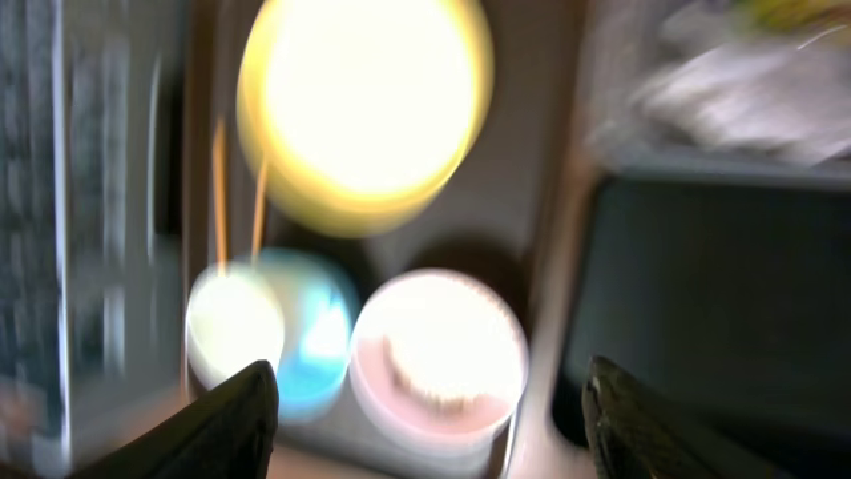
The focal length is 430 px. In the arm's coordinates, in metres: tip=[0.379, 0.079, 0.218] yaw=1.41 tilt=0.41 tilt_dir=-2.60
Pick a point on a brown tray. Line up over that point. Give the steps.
Brown tray: pixel (476, 233)
Where the gripper would land: (507, 249)
Error right in the image ≈ -0.023 m
Error up in the image ≈ 0.010 m
Image right, in the arm's axes = (cos(yaw), sin(yaw)) = (cos(1.41), sin(1.41)) = (0.160, 0.987)
Image up, in the arm's axes = (-sin(yaw), cos(yaw)) = (-0.987, 0.160)
Move = error right * image right + error up * image up = -0.023 * (0.160, 0.987) + 0.010 * (-0.987, 0.160) = (-0.014, -0.021) m
Goal = tip + move = (0.379, 0.079) + (-0.014, -0.021) = (0.365, 0.058) m
Distance to move = sqrt((-0.014)^2 + (-0.021)^2) = 0.025 m
Already lined up (within 0.02 m)? 0.025 >= 0.02, so no
